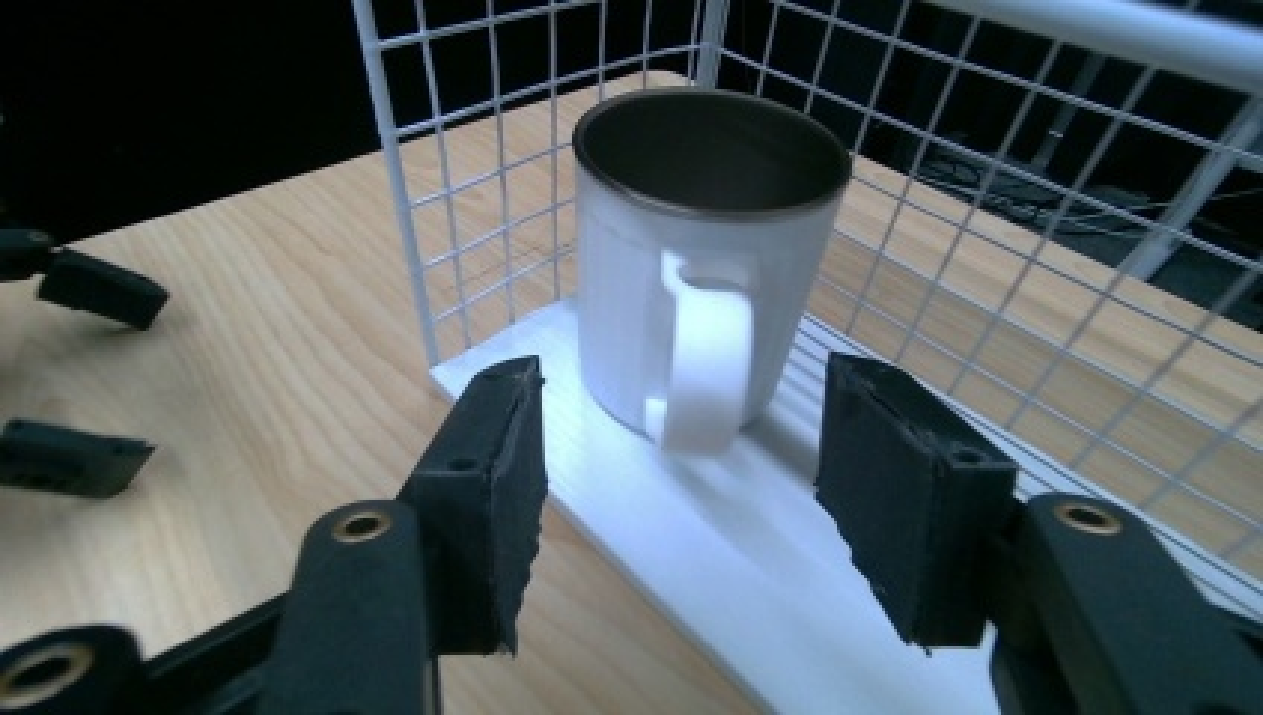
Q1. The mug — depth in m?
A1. 0.245 meters.

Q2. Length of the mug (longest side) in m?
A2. 0.126 meters.

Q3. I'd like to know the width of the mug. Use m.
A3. 0.075 meters.

